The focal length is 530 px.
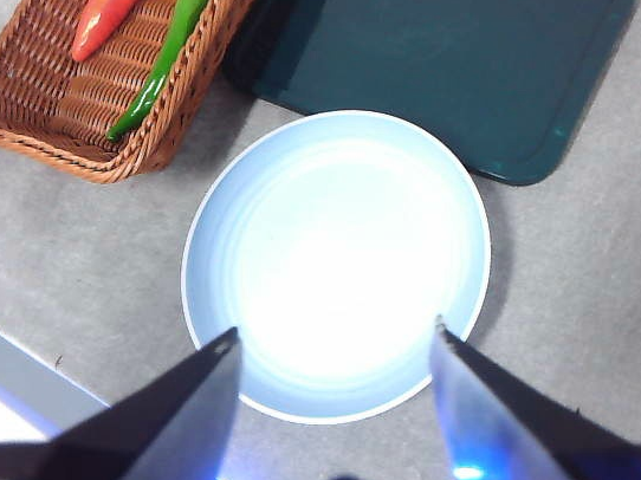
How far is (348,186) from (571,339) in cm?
16.7

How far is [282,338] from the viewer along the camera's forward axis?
13.62 inches

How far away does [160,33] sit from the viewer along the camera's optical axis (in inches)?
17.91

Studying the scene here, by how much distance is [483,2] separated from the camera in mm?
366

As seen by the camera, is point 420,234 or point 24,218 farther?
point 24,218

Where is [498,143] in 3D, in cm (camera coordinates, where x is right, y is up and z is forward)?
(11.2, 6.1, 33.3)

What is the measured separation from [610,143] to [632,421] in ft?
0.516

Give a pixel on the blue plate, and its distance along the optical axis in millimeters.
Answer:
(215,240), 380 millimeters

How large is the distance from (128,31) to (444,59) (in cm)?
27.7

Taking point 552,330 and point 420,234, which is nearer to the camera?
point 552,330

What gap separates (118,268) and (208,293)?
0.087 meters

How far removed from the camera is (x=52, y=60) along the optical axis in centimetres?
46.3

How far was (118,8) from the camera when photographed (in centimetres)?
45.4

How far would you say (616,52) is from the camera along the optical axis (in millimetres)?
328

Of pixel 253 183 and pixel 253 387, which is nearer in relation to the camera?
pixel 253 387

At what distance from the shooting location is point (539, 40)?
343 millimetres

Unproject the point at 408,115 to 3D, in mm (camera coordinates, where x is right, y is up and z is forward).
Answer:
(60, 85, 361)

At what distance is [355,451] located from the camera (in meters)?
0.311
